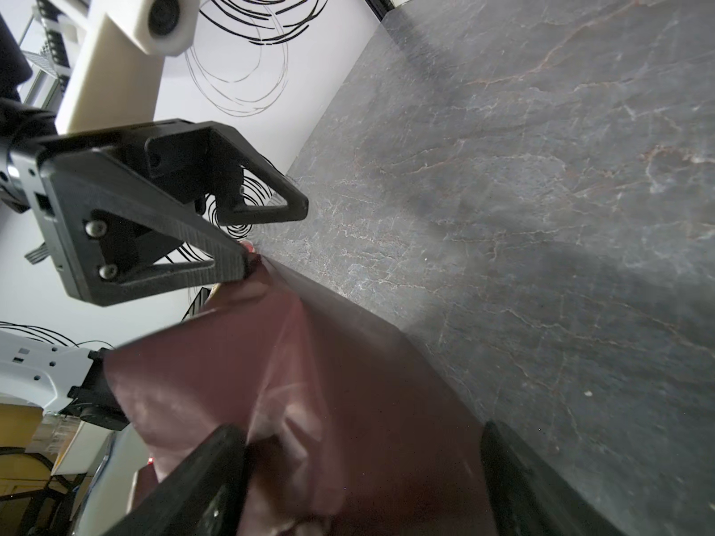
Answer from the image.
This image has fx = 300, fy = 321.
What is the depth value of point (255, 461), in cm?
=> 9.0 cm.
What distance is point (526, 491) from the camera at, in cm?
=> 7.2 cm.
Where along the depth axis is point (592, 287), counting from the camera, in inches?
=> 6.2 in.
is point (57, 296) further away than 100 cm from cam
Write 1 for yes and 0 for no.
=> 0
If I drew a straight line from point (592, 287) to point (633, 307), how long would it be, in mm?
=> 19 mm.
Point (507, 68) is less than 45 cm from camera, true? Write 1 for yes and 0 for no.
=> 1
